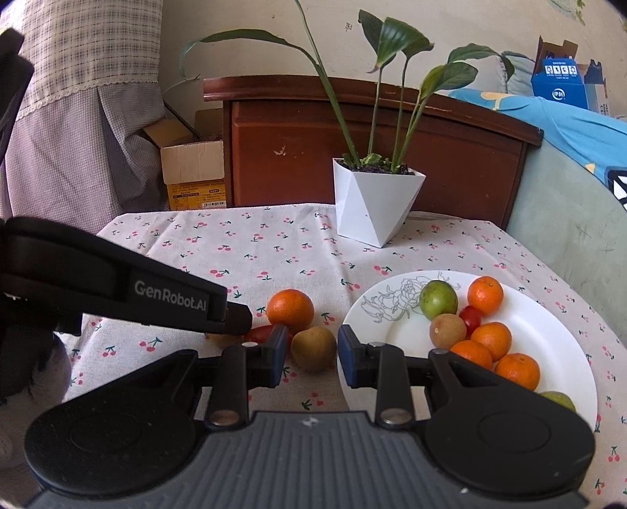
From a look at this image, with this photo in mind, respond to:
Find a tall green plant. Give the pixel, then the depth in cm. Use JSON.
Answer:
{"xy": [394, 43], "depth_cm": 12.4}

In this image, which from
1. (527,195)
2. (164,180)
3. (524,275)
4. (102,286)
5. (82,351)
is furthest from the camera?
(164,180)

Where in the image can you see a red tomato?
(261, 334)

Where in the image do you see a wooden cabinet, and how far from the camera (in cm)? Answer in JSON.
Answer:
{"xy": [314, 145], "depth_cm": 34.6}

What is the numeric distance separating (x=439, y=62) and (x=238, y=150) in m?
0.643

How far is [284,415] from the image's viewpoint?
0.057 metres

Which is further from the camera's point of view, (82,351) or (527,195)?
(527,195)

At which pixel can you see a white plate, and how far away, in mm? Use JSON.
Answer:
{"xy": [549, 345], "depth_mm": 171}

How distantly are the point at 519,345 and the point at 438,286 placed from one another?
88 mm

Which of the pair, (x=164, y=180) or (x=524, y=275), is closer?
(x=524, y=275)

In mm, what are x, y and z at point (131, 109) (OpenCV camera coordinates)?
(-315, -272, 393)

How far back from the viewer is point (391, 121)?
329mm

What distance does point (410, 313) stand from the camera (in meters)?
0.212

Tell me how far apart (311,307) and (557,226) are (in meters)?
0.392

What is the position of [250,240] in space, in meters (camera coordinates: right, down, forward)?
(-0.063, -0.024, 0.313)

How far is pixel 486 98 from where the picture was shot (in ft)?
1.490

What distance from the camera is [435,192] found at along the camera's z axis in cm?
38.9

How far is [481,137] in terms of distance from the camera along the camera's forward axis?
0.339m

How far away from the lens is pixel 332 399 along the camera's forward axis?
0.155 meters

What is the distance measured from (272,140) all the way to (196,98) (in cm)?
48.7

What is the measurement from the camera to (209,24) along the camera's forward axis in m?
0.536
